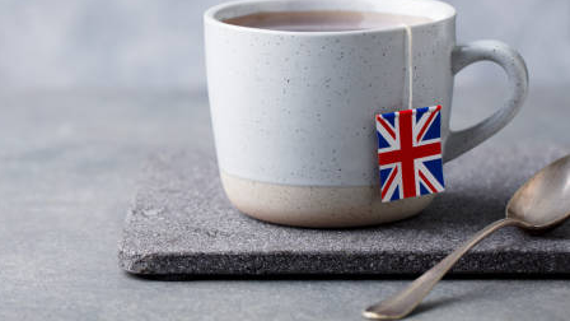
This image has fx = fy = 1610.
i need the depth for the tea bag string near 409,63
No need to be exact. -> About 23in.
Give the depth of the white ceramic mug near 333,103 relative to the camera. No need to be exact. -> About 23in.
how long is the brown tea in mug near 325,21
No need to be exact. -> About 3in.
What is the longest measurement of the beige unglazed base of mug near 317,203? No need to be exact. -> About 3in.
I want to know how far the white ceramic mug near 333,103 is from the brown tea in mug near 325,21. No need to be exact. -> About 3in.
